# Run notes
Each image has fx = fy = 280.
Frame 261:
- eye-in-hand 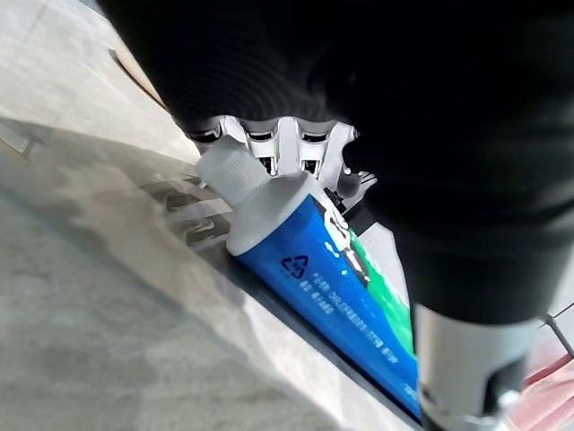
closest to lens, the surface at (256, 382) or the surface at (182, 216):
the surface at (256, 382)
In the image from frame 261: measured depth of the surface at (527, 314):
3 inches
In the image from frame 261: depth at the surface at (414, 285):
3 inches
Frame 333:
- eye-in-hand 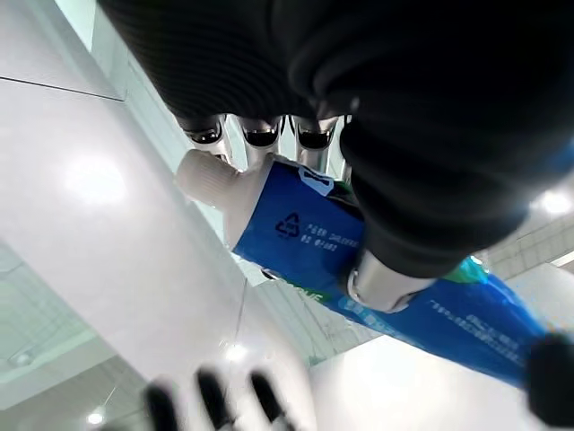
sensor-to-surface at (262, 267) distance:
5 inches
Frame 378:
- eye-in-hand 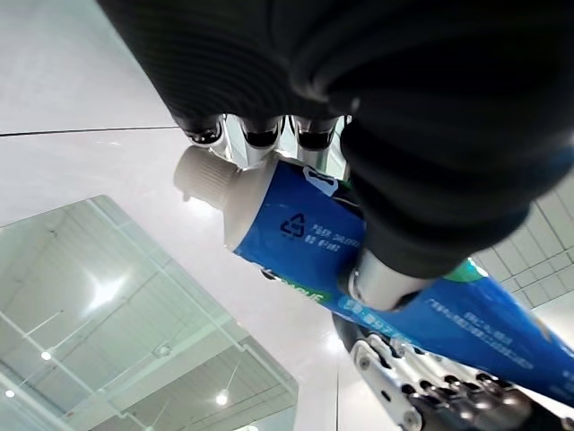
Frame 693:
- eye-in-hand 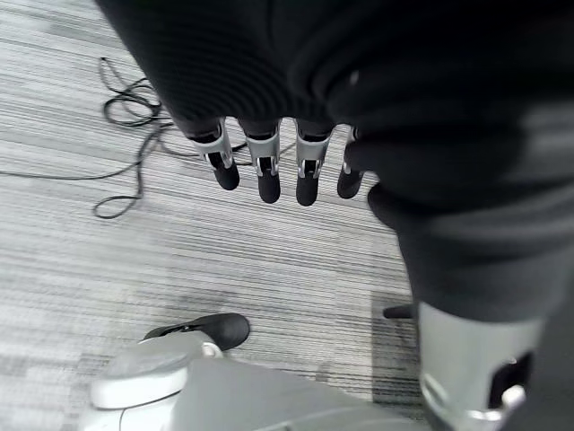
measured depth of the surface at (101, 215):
21 inches
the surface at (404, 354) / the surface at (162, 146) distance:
27 inches
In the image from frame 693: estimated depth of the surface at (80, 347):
19 inches
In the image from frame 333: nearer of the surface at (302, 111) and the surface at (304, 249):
the surface at (302, 111)
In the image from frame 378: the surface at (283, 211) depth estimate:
4 inches
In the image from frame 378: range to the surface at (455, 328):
5 inches
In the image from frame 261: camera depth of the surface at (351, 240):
6 inches
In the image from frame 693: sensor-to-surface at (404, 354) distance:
23 inches
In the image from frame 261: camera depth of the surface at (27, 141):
4 inches
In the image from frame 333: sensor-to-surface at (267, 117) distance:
3 inches
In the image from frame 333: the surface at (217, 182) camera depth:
5 inches
